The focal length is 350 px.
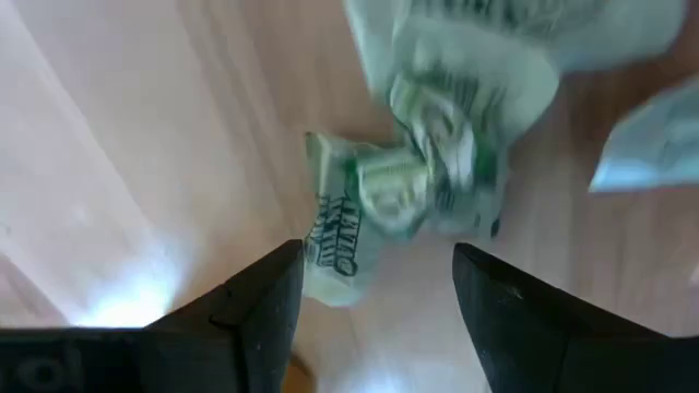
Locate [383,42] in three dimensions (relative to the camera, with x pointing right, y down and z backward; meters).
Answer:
(0.007, -0.035, -0.078)

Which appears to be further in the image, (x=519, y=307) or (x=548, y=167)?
(x=548, y=167)

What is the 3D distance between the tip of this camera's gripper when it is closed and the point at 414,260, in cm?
1.4

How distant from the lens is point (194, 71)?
0.09 meters

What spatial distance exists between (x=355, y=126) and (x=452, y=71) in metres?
0.03

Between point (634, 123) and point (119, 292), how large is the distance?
19.9 centimetres

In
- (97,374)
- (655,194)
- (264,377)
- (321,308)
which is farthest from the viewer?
(321,308)

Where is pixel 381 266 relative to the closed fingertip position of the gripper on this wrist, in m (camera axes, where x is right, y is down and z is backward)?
(0.000, 0.004, -0.014)

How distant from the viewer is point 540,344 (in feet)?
0.21

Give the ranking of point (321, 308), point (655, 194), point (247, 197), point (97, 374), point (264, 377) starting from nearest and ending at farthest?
point (97, 374)
point (264, 377)
point (655, 194)
point (247, 197)
point (321, 308)

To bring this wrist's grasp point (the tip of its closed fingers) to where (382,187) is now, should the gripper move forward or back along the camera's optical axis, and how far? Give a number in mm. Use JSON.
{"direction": "back", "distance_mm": 22}

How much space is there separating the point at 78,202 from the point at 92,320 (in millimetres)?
87

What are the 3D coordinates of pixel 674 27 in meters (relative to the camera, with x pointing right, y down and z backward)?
(0.064, -0.034, -0.069)

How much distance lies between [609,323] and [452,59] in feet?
0.19

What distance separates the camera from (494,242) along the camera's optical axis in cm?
10.9

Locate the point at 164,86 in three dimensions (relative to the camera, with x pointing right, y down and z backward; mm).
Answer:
(-53, -32, -98)

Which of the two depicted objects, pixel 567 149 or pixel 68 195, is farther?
pixel 68 195

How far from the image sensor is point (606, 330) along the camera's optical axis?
58 millimetres

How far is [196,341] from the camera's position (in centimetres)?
4.5

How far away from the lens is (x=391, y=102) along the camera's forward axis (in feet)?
0.26

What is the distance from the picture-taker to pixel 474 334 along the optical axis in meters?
0.09

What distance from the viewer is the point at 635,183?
88mm

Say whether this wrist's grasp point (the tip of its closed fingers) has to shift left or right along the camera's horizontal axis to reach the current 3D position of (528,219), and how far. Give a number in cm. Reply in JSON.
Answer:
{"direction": "right", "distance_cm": 4.1}

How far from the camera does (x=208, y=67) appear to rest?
93 mm

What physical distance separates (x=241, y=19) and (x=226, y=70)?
0.046 ft

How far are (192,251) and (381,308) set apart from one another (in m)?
0.08

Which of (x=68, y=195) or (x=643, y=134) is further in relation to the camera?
(x=68, y=195)
